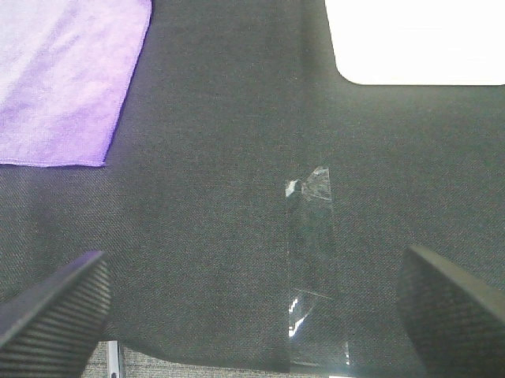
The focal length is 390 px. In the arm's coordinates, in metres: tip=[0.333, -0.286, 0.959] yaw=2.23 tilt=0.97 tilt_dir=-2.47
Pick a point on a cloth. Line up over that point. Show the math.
Cloth: at (69, 53)
Going straight down, the gripper lands: below the image
Error right in the image ~ -0.213 m
Error up in the image ~ 0.347 m
Image right, in the arm's axes = (cos(yaw), sin(yaw)) = (cos(2.23), sin(2.23)) = (-0.612, 0.790)
Image up, in the arm's axes = (-sin(yaw), cos(yaw)) = (-0.790, -0.612)
Move = error right * image right + error up * image up = -0.213 * (-0.612, 0.790) + 0.347 * (-0.790, -0.612) = (-0.144, -0.381) m
New position = tip + move = (0.333, -0.286) + (-0.144, -0.381) = (0.189, -0.667) m
Length of the move = sqrt((-0.144)**2 + (-0.381)**2) = 0.407 m
Lined up already (within 0.02 m)? 0.407 >= 0.02, so no
